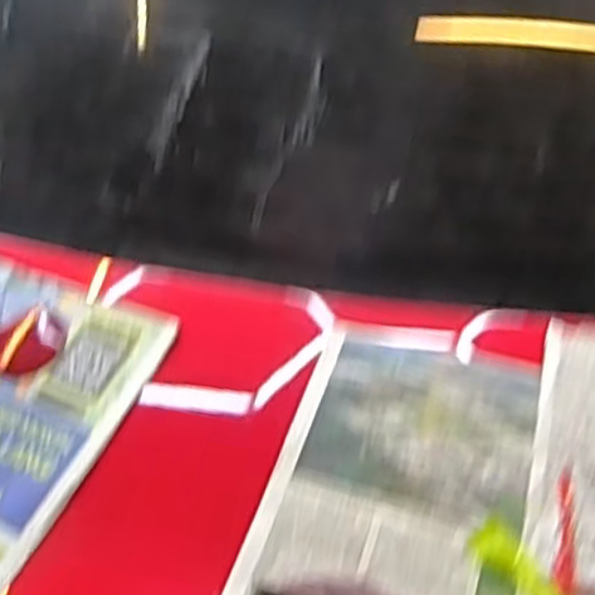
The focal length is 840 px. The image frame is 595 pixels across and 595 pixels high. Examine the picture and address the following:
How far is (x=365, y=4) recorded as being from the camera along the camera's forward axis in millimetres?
651

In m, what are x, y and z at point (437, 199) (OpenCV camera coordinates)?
(0.103, -0.073, 0.614)

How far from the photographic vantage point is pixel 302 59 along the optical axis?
2.159 feet

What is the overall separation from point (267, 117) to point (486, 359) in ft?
0.853

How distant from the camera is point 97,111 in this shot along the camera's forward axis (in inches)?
27.34

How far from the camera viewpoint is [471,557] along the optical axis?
0.476m

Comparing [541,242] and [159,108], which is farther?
[159,108]

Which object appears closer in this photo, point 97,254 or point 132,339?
point 132,339

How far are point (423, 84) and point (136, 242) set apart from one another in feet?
0.829

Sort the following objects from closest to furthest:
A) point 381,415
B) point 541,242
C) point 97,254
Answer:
point 381,415
point 541,242
point 97,254

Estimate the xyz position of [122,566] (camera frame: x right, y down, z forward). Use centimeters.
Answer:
(-18.3, 28.1, 89.2)

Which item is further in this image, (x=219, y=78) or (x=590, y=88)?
(x=219, y=78)

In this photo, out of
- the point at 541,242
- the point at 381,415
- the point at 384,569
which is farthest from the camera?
the point at 541,242

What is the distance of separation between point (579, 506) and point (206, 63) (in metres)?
0.439

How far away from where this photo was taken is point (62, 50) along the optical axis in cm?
72.2

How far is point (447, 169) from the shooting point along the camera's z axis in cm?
61.7

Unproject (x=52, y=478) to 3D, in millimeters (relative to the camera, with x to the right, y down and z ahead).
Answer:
(-155, 114, 538)

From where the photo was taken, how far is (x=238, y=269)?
633 mm

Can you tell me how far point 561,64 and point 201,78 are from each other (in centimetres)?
28.3

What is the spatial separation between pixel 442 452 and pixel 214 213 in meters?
0.258

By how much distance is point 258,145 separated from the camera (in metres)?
0.655

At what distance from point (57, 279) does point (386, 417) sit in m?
0.273

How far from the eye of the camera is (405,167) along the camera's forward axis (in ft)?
2.036
